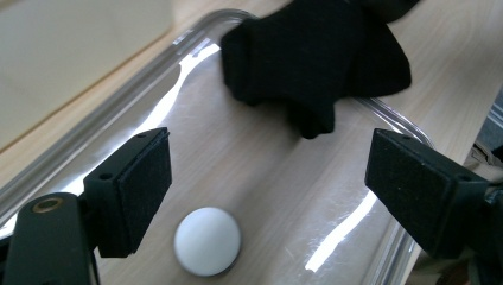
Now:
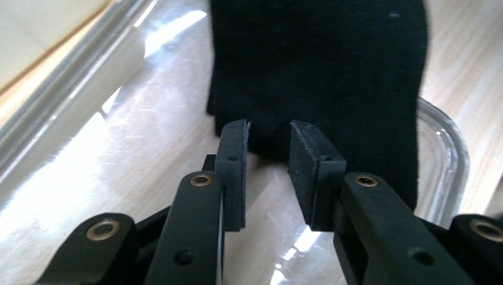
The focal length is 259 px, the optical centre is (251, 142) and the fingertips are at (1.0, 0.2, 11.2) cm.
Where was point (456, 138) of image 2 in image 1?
[422, 139]
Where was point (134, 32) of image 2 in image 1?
[178, 60]
